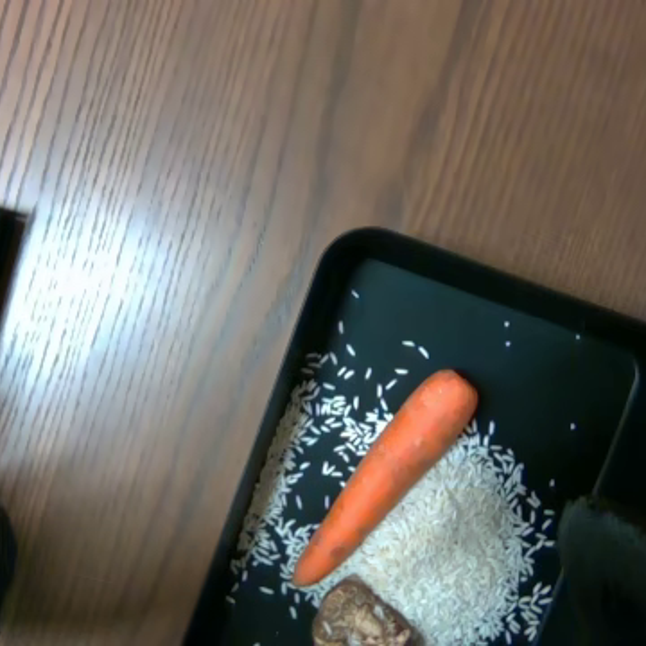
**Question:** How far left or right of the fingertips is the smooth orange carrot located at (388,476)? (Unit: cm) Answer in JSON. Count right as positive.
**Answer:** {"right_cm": 5.0}

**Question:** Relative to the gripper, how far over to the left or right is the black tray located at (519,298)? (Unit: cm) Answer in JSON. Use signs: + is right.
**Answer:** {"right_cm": 11.4}

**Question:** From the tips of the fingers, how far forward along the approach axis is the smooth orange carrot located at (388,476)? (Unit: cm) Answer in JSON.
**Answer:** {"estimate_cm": 15.2}

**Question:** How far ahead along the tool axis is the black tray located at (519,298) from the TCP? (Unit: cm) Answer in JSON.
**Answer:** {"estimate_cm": 19.2}

